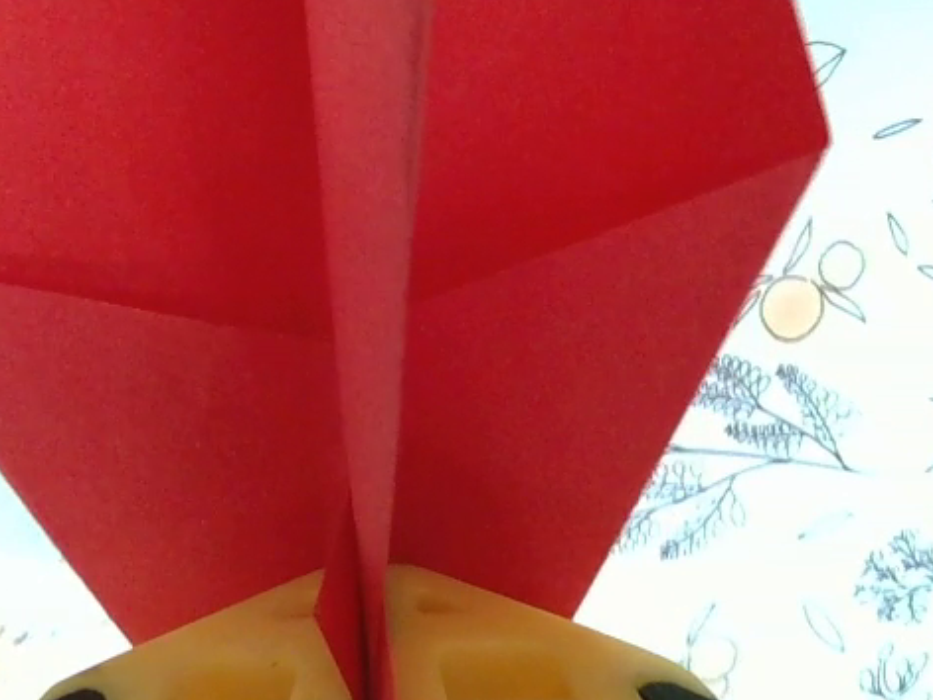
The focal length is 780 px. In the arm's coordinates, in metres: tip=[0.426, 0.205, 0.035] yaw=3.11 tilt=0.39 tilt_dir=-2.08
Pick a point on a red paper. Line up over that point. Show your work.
Red paper: at (335, 186)
Going straight down, the gripper lands at: (341, 535)
Error right in the picture ≈ -0.004 m
Error up in the picture ≈ 0.049 m
Picture right, in the arm's axes = (cos(yaw), sin(yaw)) = (cos(3.11), sin(3.11)) = (-1.000, 0.032)
Picture up, in the arm's axes = (-sin(yaw), cos(yaw)) = (-0.032, -1.000)
Move = error right × picture right + error up × picture up = -0.004 × (-1.000, 0.032) + 0.049 × (-0.032, -1.000) = (0.002, -0.049) m
Goal = tip + move = (0.426, 0.205) + (0.002, -0.049) = (0.428, 0.156) m
Length of the move = √(0.002² + (-0.049)²) = 0.049 m
Already lined up (within 0.02 m)? 0.049 ≥ 0.02, so no
